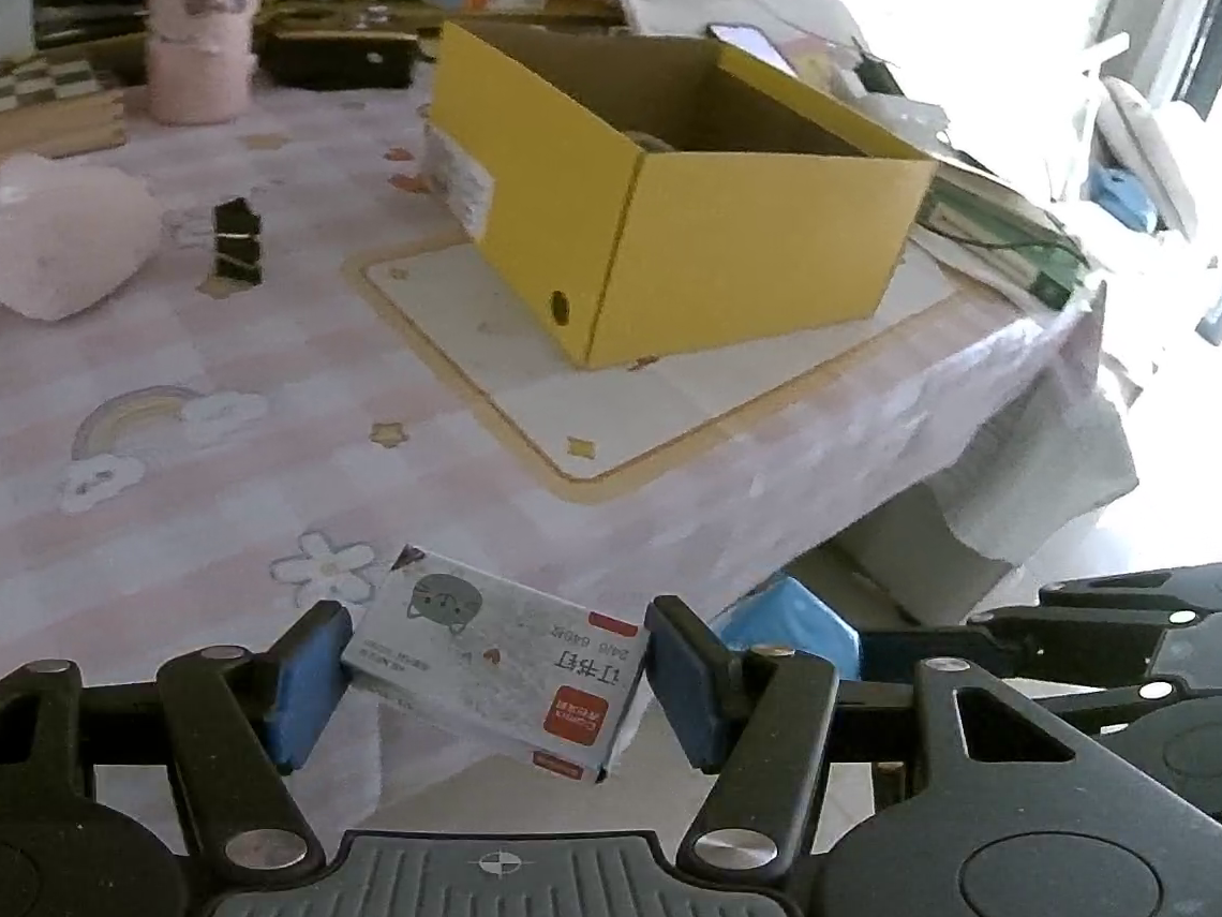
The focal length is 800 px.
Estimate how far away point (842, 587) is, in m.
1.286
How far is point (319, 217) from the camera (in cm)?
47.2
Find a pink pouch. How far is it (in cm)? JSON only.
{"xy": [73, 246], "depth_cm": 33.1}
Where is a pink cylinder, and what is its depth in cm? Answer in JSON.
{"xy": [202, 15], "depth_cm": 50.3}
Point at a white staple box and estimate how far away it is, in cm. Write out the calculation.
Pixel: (502, 664)
Edges: (363, 615), (625, 709)
Apparent size = √((625 − 363)² + (709 − 615)²) = 278 px
Real size ≈ 5.1 cm
Distance = focal length × real size ÷ apparent size = 800 × 5.1 ÷ 278 = 14.7 cm
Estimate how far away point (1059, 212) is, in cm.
187.2
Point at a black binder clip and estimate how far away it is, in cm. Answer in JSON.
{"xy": [239, 240], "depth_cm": 39.1}
